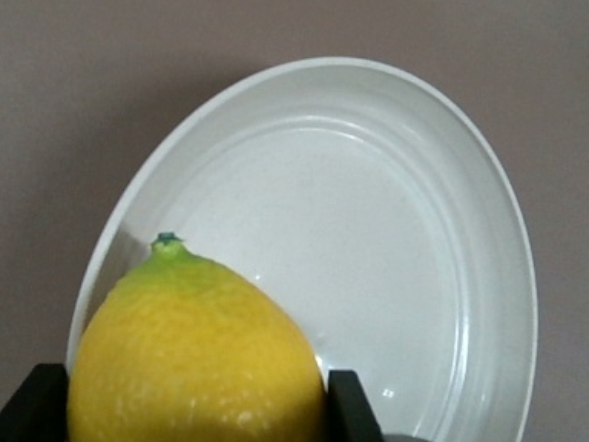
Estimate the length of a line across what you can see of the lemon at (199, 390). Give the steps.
Physical size ≈ 6.0 cm
Edges: (69, 390), (324, 390)
Size in pixels = 324 − 69 = 255 px
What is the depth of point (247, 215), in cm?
21.3
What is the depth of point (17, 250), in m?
0.215
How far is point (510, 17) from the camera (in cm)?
27.6
